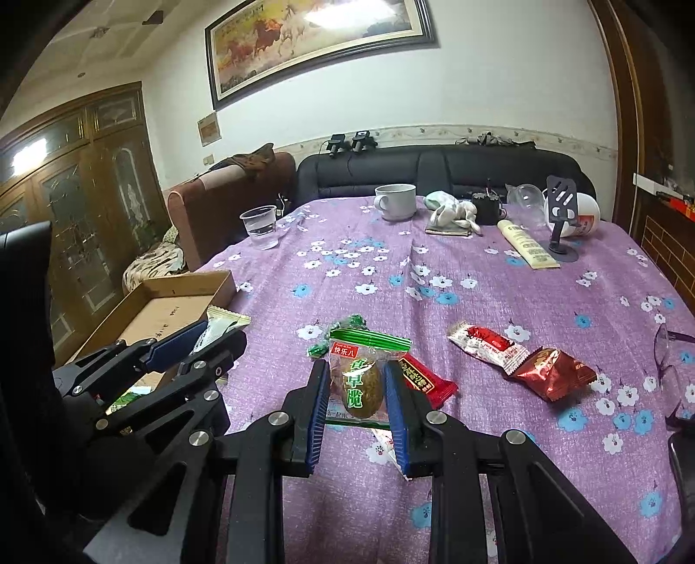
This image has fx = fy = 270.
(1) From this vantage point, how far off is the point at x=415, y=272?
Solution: Approximately 13.3 in.
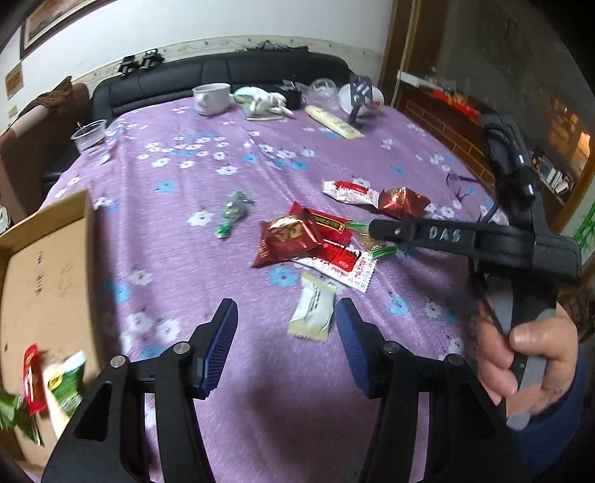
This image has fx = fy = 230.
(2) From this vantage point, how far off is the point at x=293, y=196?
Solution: Approximately 10.3 in.
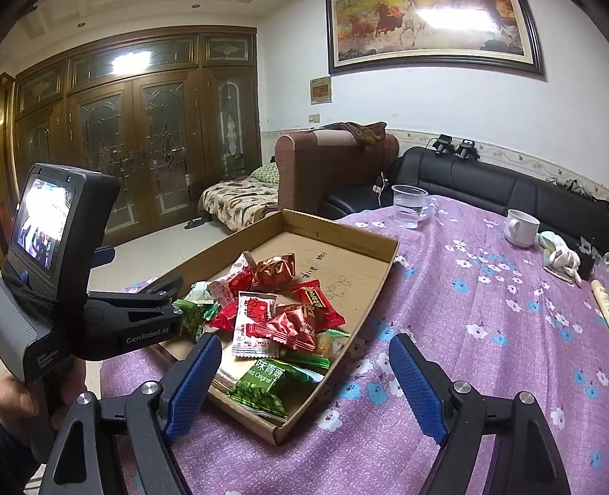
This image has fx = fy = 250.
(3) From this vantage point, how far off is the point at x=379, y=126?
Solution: Approximately 60.0 in.
